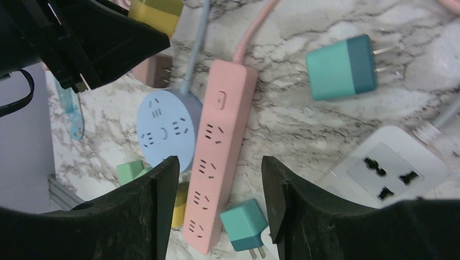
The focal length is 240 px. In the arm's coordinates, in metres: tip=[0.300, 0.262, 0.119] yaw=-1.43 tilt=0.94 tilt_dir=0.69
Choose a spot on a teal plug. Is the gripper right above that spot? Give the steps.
Teal plug: at (342, 68)
Spot straight below the gripper: (284, 139)
Offset right in the image ≈ 0.054 m
Offset up in the image ≈ 0.061 m
Image right, in the arm's axes = (cos(yaw), sin(yaw)) = (cos(-1.43), sin(-1.43)) = (0.140, -0.990)
Image up, in the arm's axes = (-sin(yaw), cos(yaw)) = (0.990, 0.140)
Move = offset right × image right + offset up × image up = 0.054 × (0.140, -0.990) + 0.061 × (0.990, 0.140) = (0.068, -0.045) m
Target = tip + move = (0.300, 0.262) + (0.068, -0.045) = (0.368, 0.217) m
Distance to move = √(0.068² + (-0.045)²) = 0.082 m
Lined up (within 0.02 m)? 0.082 ≥ 0.02, so no
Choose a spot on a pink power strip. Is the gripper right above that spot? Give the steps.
Pink power strip: at (217, 146)
Spot straight below the gripper: (284, 139)
Offset right in the image ≈ -0.063 m
Offset up in the image ≈ -0.009 m
Image right, in the arm's axes = (cos(yaw), sin(yaw)) = (cos(-1.43), sin(-1.43)) = (0.140, -0.990)
Image up, in the arm's axes = (-sin(yaw), cos(yaw)) = (0.990, 0.140)
Move = offset right × image right + offset up × image up = -0.063 × (0.140, -0.990) + (-0.009) × (0.990, 0.140) = (-0.018, 0.061) m
Target = tip + move = (0.300, 0.262) + (-0.018, 0.061) = (0.282, 0.323) m
Distance to move = √((-0.018)² + 0.061²) = 0.064 m
Lined up (within 0.02 m)? 0.064 ≥ 0.02, so no
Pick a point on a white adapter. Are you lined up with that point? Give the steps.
White adapter: at (388, 173)
Spot straight below the gripper: (284, 139)
Offset right in the image ≈ 0.088 m
Offset up in the image ≈ -0.012 m
Image right, in the arm's axes = (cos(yaw), sin(yaw)) = (cos(-1.43), sin(-1.43)) = (0.140, -0.990)
Image up, in the arm's axes = (-sin(yaw), cos(yaw)) = (0.990, 0.140)
Move = offset right × image right + offset up × image up = 0.088 × (0.140, -0.990) + (-0.012) × (0.990, 0.140) = (0.000, -0.089) m
Target = tip + move = (0.300, 0.262) + (0.000, -0.089) = (0.300, 0.173) m
Distance to move = √(0.000² + (-0.089)²) = 0.089 m
Lined up (within 0.02 m)? 0.089 ≥ 0.02, so no
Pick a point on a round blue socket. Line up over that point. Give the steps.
Round blue socket: at (163, 132)
Spot straight below the gripper: (284, 139)
Offset right in the image ≈ -0.147 m
Offset up in the image ≈ 0.000 m
Image right, in the arm's axes = (cos(yaw), sin(yaw)) = (cos(-1.43), sin(-1.43)) = (0.140, -0.990)
Image up, in the arm's axes = (-sin(yaw), cos(yaw)) = (0.990, 0.140)
Move = offset right × image right + offset up × image up = -0.147 × (0.140, -0.990) + 0.000 × (0.990, 0.140) = (-0.021, 0.146) m
Target = tip + move = (0.300, 0.262) + (-0.021, 0.146) = (0.279, 0.408) m
Distance to move = √((-0.021)² + 0.146²) = 0.148 m
Already lined up (within 0.02 m)? 0.148 ≥ 0.02, so no
